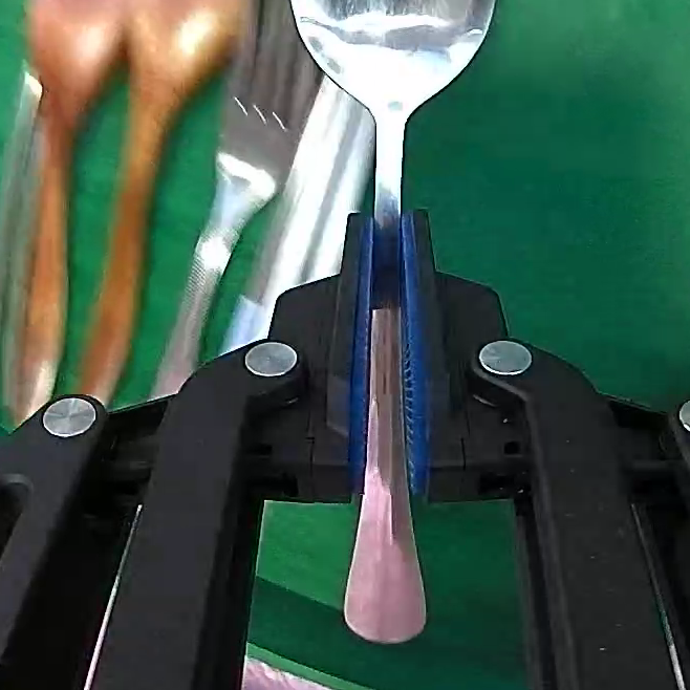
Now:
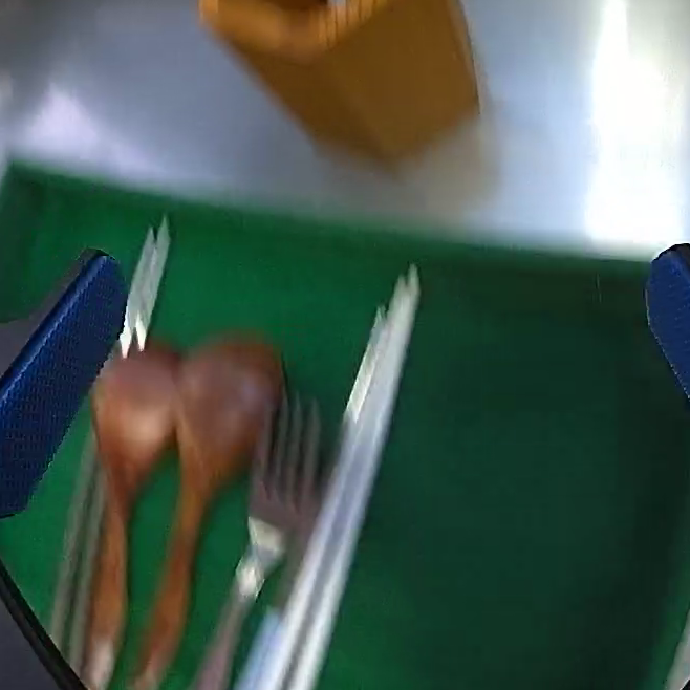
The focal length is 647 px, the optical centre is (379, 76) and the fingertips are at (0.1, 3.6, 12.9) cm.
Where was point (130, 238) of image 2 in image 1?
out of view
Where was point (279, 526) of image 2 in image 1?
[260, 160]
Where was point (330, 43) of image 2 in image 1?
out of view
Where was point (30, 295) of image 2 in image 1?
out of view
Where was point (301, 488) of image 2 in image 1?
[292, 101]
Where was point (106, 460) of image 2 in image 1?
[41, 97]
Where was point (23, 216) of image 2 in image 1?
out of view
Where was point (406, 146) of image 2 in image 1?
out of view
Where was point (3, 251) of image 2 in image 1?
out of view
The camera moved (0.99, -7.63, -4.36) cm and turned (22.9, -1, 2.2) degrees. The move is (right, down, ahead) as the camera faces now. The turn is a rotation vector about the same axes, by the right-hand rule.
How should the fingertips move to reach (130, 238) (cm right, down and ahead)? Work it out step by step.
In image 1: out of view, so can't triangulate
Depth by eye ≈ 27.6 cm
Right of the camera ≈ -11.5 cm
Down from the camera ≈ 7.5 cm
From the fingertips = (right, down, depth) - fingertips = (-11.5, 7.5, 27.6) - (0.1, 3.6, 12.9) = (-11.6, 3.9, 14.7) cm
Between the fingers? no
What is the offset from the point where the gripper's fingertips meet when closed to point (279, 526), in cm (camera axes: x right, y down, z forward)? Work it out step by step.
In image 1: (260, 160)
Lens distortion: too large to triangulate
Depth by eye ≈ 19.4 cm
Right of the camera ≈ -3.7 cm
Down from the camera ≈ 16.6 cm
From the fingertips = (right, down, depth) - fingertips = (-3.7, 16.6, 19.4) - (0.1, 3.6, 12.9) = (-3.8, 13.0, 6.5) cm
Between the fingers? no
